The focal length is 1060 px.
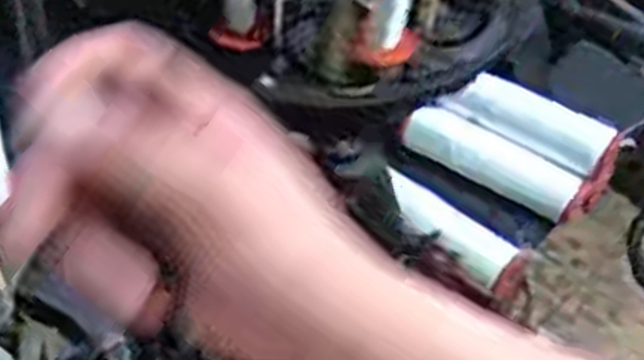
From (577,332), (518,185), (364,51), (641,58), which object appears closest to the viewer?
(364,51)

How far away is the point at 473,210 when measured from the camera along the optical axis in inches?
33.75

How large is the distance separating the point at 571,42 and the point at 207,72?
657 mm

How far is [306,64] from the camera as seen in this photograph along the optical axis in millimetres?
705

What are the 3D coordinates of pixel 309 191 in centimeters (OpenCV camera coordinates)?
(-0.5, 0.4, 35.1)

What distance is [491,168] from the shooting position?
0.86 meters

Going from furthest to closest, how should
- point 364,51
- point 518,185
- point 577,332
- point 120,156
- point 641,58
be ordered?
1. point 577,332
2. point 641,58
3. point 518,185
4. point 364,51
5. point 120,156

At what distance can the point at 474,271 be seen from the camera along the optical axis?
0.83 m

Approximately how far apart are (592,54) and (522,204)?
0.601 ft

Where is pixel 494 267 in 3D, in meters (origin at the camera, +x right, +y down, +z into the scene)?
(0.129, 0.066, 0.826)

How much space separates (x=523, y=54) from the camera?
94.8 centimetres

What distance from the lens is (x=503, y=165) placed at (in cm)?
86.2

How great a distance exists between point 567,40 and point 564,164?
0.14 meters

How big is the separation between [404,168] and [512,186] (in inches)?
3.34

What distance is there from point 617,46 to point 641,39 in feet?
0.08

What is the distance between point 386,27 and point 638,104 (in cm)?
42.6

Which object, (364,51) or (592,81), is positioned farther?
(592,81)

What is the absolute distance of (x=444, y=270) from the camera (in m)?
0.83

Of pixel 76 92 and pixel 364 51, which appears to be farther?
pixel 364 51

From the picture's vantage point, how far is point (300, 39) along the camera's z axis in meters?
0.69

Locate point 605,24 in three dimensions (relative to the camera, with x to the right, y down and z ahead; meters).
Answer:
(0.233, -0.129, 0.917)

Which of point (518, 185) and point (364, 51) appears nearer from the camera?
point (364, 51)

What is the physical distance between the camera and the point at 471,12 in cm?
72.8
